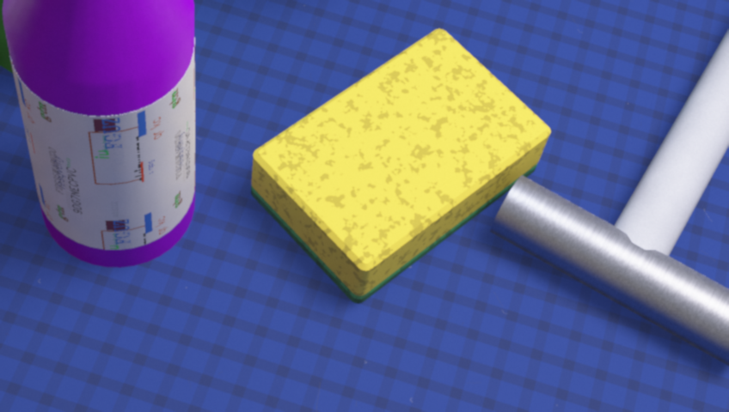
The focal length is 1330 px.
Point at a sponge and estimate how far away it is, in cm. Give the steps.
Position in the image: (397, 163)
Edges: (293, 238), (499, 81)
Span in pixels = sqrt((499 - 293)**2 + (238 - 81)**2) = 259 px
Physical span ~ 10.8 cm
Distance from the camera = focal length * physical span / span in pixels = 1330 * 10.8 / 259 = 55.5 cm
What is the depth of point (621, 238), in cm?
52.9
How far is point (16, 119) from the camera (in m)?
0.557
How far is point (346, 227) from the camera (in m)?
0.511
